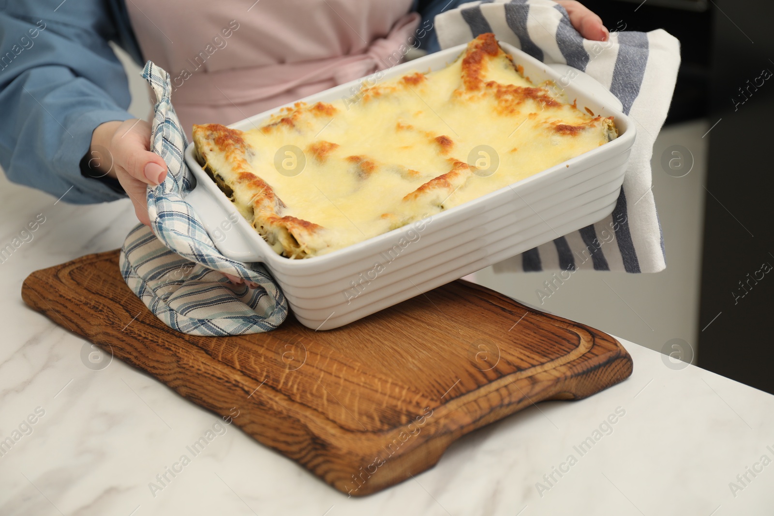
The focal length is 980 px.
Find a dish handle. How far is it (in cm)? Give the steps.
Location: (224, 227)
Opposite edges: (192, 190), (254, 261)
Span in pixels = √((254 − 192)² + (261 − 190)²) = 94 px
Real span ≈ 6.9 cm
Depth = focal length × real span ÷ span in pixels = 980 × 6.9 ÷ 94 = 71.9 cm
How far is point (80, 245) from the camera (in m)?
0.94
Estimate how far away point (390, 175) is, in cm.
73.8
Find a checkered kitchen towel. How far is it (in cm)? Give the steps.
Location: (191, 249)
Opposite edges: (142, 73), (221, 335)
Span in pixels = √((221 − 142)² + (335 − 73)²) = 274 px
Real span ≈ 20.9 cm
Depth = focal length × real span ÷ span in pixels = 980 × 20.9 ÷ 274 = 74.8 cm
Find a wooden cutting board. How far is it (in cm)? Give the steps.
Location: (347, 371)
Opposite edges: (22, 296), (621, 380)
Span in pixels = √((621 − 22)² + (380 − 296)²) = 605 px
Real span ≈ 42.6 cm
Depth = focal length × real span ÷ span in pixels = 980 × 42.6 ÷ 605 = 69.0 cm
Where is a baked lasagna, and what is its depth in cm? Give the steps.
Location: (394, 151)
Opposite edges: (224, 191), (611, 120)
Span in pixels = √((611 − 224)² + (191 − 120)²) = 393 px
Real span ≈ 30.7 cm
Depth = focal length × real span ÷ span in pixels = 980 × 30.7 ÷ 393 = 76.6 cm
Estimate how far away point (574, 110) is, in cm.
77.7
